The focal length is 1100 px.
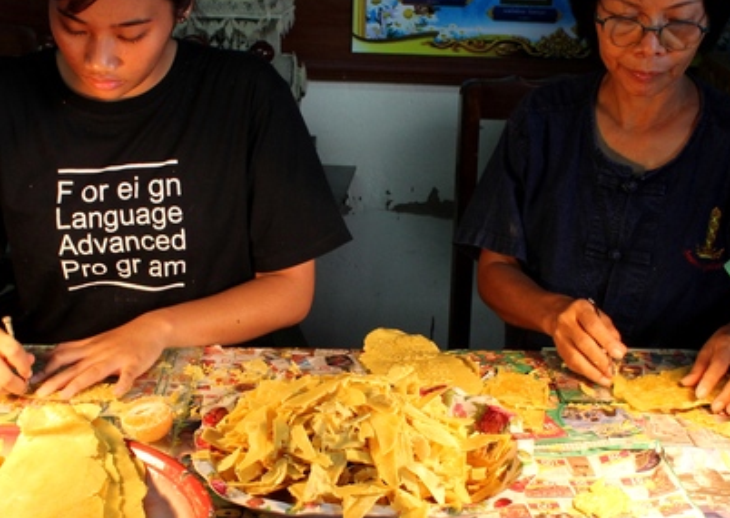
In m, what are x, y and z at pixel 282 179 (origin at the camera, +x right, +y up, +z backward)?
(-0.17, 0.17, -2.31)

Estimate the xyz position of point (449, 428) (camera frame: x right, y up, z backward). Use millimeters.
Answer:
(122, -244, -1583)

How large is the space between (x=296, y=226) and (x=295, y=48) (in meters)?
1.29

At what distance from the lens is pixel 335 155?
357 centimetres

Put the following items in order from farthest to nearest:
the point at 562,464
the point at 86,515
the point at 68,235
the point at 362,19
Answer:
the point at 362,19
the point at 68,235
the point at 562,464
the point at 86,515

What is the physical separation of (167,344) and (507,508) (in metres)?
0.76

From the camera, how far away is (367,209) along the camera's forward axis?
3.64 meters

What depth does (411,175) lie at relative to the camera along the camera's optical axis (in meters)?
3.60

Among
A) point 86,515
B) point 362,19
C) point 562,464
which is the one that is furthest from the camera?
point 362,19

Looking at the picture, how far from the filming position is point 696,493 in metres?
1.57

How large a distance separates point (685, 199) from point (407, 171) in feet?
4.62

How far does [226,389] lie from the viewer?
1.84m

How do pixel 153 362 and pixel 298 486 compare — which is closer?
pixel 298 486

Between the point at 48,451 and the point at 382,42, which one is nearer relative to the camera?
the point at 48,451

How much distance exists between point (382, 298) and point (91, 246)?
1.63m

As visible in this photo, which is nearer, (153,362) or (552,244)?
(153,362)

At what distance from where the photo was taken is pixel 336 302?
147 inches

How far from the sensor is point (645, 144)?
7.64 feet

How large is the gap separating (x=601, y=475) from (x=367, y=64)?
2.09 metres

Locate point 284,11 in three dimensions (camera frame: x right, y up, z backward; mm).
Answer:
(-236, 710, -3238)

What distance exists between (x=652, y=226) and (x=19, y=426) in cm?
136

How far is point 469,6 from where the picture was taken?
3.40 metres

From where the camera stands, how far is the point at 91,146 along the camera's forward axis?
88.5 inches
